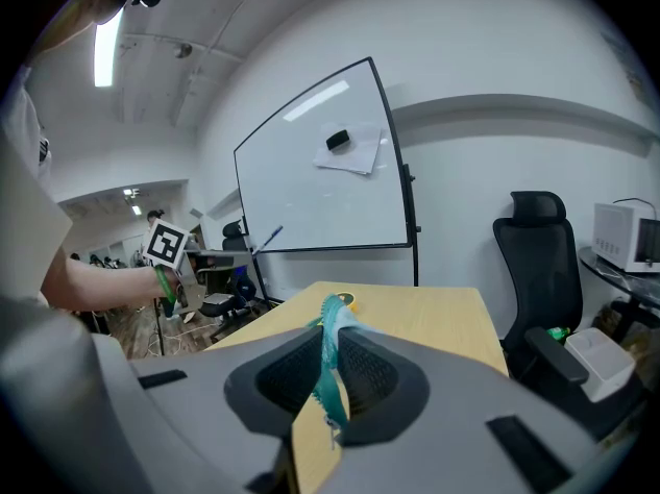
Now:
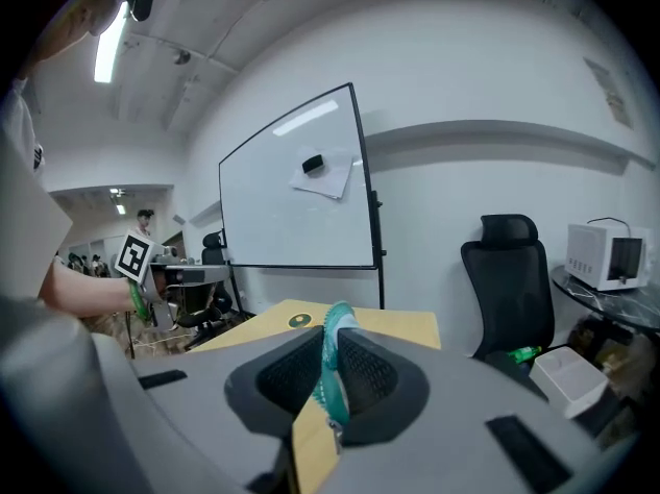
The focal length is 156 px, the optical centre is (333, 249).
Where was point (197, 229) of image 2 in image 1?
[215, 221]
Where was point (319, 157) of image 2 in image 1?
[344, 133]
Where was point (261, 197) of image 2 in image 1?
[282, 179]
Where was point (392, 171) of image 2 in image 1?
[420, 146]
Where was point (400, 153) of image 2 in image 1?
[426, 128]
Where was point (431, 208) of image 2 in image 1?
[460, 184]
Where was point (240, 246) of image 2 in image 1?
[262, 232]
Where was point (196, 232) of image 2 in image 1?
[215, 224]
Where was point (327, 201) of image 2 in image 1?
[355, 178]
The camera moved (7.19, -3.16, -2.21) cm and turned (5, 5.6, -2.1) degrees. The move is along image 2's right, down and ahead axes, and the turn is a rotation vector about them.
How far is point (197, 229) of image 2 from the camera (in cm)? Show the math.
In image 1: (215, 221)
Lens distortion: too large to triangulate
Depth ≈ 203.9 cm
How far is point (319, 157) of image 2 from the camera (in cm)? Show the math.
In image 1: (344, 133)
Lens distortion: too large to triangulate
Depth ≈ 64.0 cm
